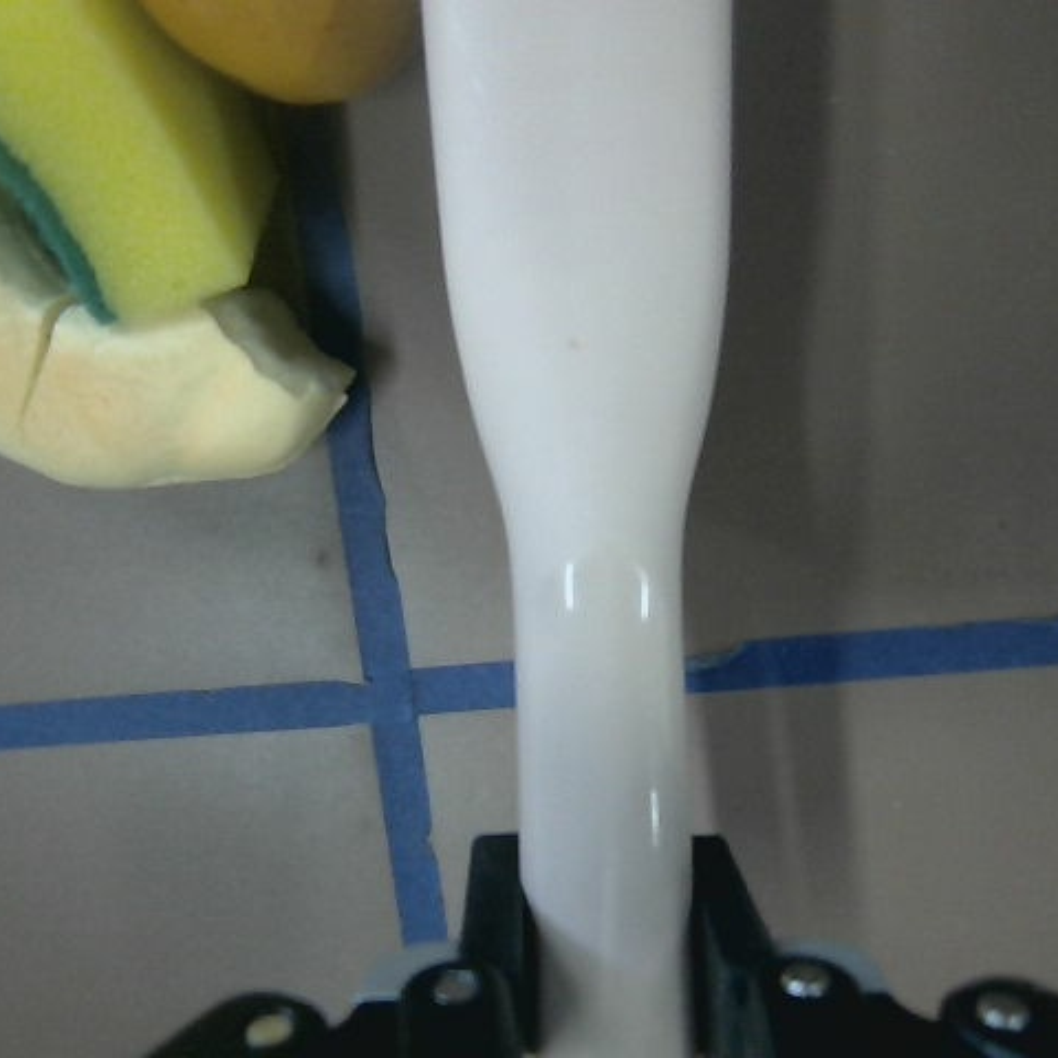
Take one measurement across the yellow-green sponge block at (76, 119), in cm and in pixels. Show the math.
Actual size: about 3.3 cm
Edge pixels: (1, 180), (171, 44)
Size in pixels = sqrt((171 - 1)^2 + (180 - 44)^2) = 218 px
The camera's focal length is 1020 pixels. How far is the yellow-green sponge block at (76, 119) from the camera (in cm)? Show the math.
Depth = focal length * actual size / size in pixels = 1020 * 3.3 / 218 = 15.4 cm
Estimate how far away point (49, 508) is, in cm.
20.7
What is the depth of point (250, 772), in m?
0.215
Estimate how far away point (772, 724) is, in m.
0.202
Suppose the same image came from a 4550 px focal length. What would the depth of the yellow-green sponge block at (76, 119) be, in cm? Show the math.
Depth = focal length * actual size / size in pixels = 4550 * 3.3 / 218 = 68.9 cm
